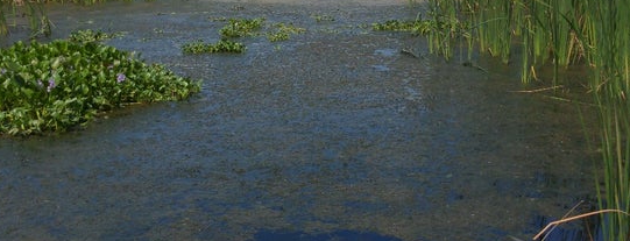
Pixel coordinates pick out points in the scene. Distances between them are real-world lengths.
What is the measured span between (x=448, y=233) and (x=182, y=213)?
0.93 metres

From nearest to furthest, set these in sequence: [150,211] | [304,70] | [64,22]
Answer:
1. [150,211]
2. [304,70]
3. [64,22]

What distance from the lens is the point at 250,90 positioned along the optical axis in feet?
15.8

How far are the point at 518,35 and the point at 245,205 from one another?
14.1ft

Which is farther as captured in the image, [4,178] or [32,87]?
[32,87]

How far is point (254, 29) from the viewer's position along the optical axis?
292 inches

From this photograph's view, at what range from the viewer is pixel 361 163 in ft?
11.0

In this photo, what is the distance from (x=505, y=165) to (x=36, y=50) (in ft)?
9.40

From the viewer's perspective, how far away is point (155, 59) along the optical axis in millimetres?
6009

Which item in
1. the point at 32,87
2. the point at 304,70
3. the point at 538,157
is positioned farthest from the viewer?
the point at 304,70

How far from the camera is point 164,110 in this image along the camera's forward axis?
4378 millimetres

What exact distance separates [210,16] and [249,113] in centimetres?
445

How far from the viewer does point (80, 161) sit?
3456mm

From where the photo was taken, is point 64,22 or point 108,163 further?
point 64,22

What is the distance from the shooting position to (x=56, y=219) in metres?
2.75

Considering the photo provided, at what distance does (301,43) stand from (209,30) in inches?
51.4

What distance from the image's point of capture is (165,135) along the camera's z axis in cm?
385

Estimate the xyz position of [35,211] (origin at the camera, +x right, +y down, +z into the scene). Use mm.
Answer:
(-1017, 331, 2839)

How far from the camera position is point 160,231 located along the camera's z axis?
2.61 m

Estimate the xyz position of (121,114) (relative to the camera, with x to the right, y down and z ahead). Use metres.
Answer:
(-1.07, -0.03, 4.30)

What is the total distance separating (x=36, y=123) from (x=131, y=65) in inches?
37.8

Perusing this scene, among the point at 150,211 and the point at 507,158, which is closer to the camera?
the point at 150,211

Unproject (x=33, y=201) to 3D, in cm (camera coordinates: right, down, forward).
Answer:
(-106, 31, 294)
